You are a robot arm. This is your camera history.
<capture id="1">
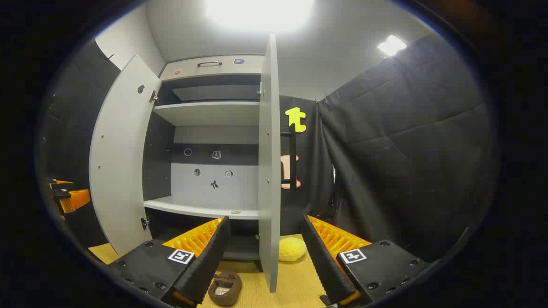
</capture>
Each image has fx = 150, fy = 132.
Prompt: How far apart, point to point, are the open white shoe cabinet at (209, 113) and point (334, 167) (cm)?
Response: approx 99.4 centimeters

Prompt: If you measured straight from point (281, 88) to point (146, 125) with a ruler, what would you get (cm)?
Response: Best guess: 123.1 centimeters.

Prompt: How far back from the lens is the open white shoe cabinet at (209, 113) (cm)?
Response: 59.3 centimeters, roughly.

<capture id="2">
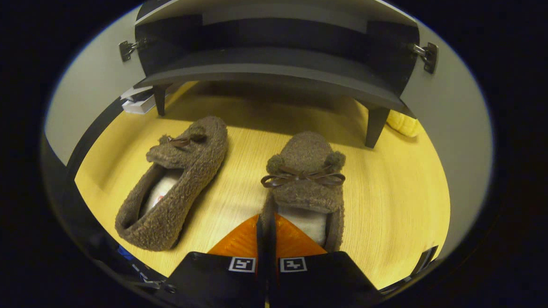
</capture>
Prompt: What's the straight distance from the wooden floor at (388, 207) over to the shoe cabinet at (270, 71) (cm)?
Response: Somewhere around 27.8 centimeters.

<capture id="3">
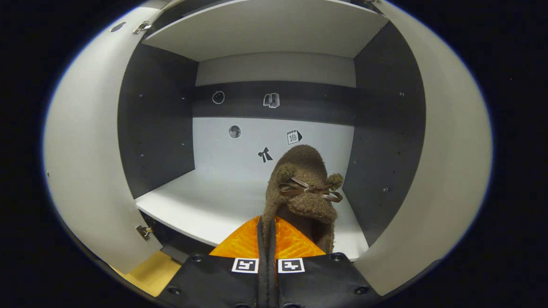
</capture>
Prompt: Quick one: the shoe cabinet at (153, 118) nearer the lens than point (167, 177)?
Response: Yes.

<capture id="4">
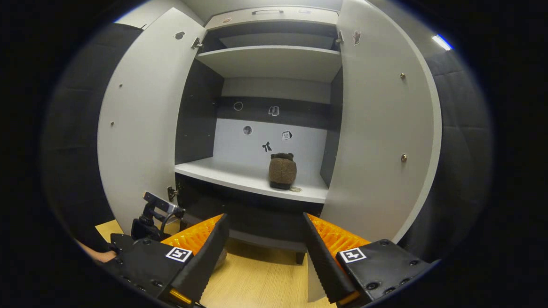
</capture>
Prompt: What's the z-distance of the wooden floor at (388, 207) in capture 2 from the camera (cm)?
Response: Around 17.0 centimeters.

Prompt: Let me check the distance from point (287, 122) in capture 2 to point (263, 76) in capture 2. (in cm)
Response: Just about 12.1 centimeters.

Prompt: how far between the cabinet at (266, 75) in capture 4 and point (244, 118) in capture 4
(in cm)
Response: It's about 23.8 centimeters.

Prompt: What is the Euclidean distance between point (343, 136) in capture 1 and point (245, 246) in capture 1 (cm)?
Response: Somewhere around 100.9 centimeters.

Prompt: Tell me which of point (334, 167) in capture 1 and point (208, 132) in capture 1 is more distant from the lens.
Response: Point (334, 167) in capture 1 is further.

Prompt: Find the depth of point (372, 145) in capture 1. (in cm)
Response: The depth is 78.5 centimeters.

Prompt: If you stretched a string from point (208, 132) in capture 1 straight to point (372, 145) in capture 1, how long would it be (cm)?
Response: They're about 96.6 centimeters apart.

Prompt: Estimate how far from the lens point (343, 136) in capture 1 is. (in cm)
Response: 103.2 centimeters from the camera.

